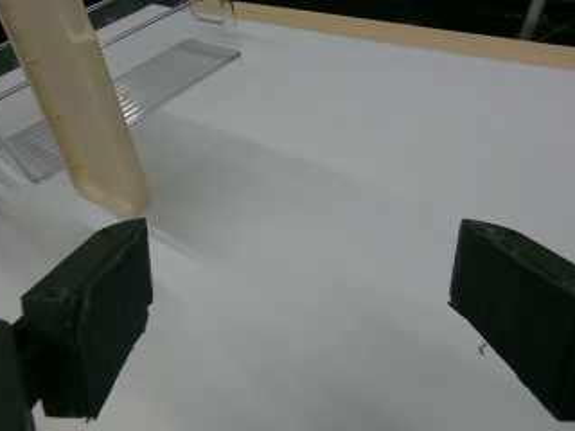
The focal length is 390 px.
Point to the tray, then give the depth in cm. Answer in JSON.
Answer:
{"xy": [130, 81], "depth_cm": 40.5}

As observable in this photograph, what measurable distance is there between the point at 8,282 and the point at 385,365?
228 millimetres

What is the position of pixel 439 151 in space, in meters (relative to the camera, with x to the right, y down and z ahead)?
(0.106, -0.045, 0.280)

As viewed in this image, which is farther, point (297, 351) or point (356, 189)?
point (356, 189)

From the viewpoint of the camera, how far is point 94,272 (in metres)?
0.069

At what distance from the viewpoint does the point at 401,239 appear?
0.230 m

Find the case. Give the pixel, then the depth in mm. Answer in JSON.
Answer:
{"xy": [79, 115], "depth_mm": 198}

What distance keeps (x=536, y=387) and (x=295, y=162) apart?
0.228 metres

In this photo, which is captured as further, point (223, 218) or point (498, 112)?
point (498, 112)

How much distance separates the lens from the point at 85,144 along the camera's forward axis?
21.2 centimetres

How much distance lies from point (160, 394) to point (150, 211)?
128mm

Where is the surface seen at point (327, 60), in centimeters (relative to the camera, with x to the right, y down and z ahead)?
(4.0, -15.6, 39.4)

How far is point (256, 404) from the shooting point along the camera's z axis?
0.174 meters

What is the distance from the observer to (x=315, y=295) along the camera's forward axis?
211 mm

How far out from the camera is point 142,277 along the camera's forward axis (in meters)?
0.089

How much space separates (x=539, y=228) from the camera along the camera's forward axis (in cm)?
22.6

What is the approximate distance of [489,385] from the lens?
0.172 metres

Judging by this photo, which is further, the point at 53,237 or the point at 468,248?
the point at 53,237

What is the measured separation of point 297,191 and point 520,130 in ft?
0.547
